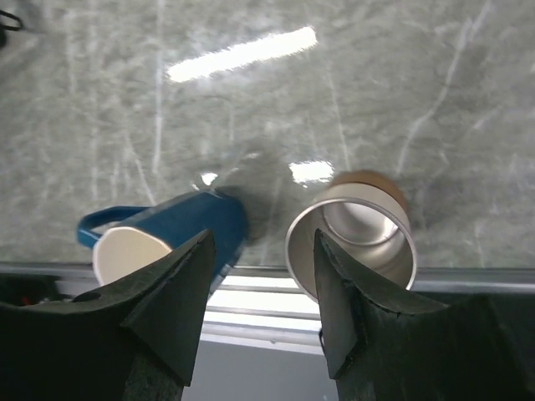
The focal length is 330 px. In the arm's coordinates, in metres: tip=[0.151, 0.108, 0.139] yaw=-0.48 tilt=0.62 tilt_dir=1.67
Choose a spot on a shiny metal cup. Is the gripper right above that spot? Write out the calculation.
Shiny metal cup: at (359, 225)
Going straight down, the gripper lands at: (329, 166)
Gap right in the picture ≈ 0.029 m
Gap up in the picture ≈ -0.048 m
Picture right, in the arm's axes = (cos(yaw), sin(yaw)) = (cos(-0.48), sin(-0.48)) = (0.887, -0.462)
Picture up, in the arm's axes = (-sin(yaw), cos(yaw)) = (0.462, 0.887)
Move = gap right × picture right + gap up × picture up = 0.029 × (0.887, -0.462) + (-0.048) × (0.462, 0.887) = (0.004, -0.056) m
New position = tip + move = (0.151, 0.108) + (0.004, -0.056) = (0.155, 0.052) m
Distance to move = √(0.004² + (-0.056)²) = 0.056 m
Lined up (within 0.02 m)? 0.056 ≥ 0.02, so no
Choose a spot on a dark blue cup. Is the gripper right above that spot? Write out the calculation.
Dark blue cup: at (184, 225)
Going straight down, the gripper lands at: (329, 166)
Gap right in the picture ≈ -0.077 m
Gap up in the picture ≈ -0.027 m
Picture right, in the arm's axes = (cos(yaw), sin(yaw)) = (cos(-0.48), sin(-0.48)) = (0.887, -0.462)
Picture up, in the arm's axes = (-sin(yaw), cos(yaw)) = (0.462, 0.887)
Move = gap right × picture right + gap up × picture up = -0.077 × (0.887, -0.462) + (-0.027) × (0.462, 0.887) = (-0.081, 0.012) m
New position = tip + move = (0.151, 0.108) + (-0.081, 0.012) = (0.070, 0.120) m
Distance to move = √((-0.081)² + 0.012²) = 0.082 m
Lined up (within 0.02 m)? 0.082 ≥ 0.02, so no
